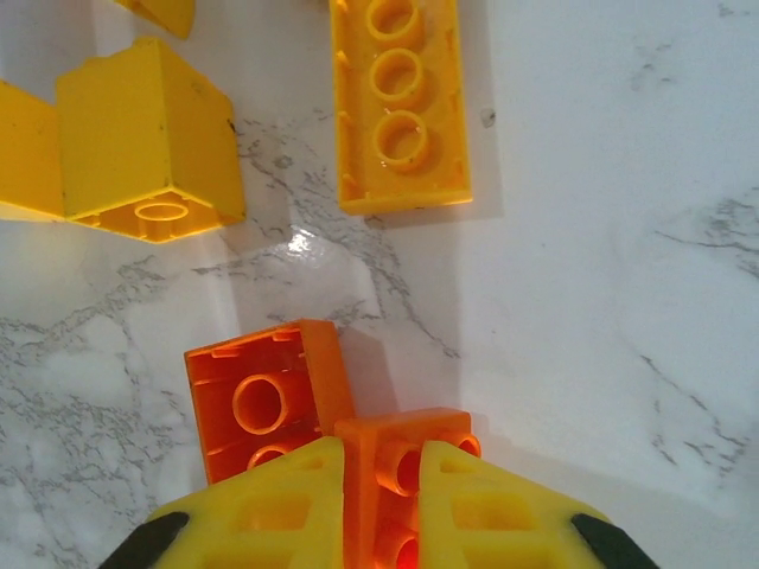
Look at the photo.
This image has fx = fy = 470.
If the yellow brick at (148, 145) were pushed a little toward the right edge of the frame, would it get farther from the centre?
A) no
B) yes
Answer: A)
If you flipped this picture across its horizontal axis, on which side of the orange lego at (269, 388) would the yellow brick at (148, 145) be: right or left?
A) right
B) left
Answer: B)
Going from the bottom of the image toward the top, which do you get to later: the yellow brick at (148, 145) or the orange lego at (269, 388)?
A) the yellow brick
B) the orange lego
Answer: A)
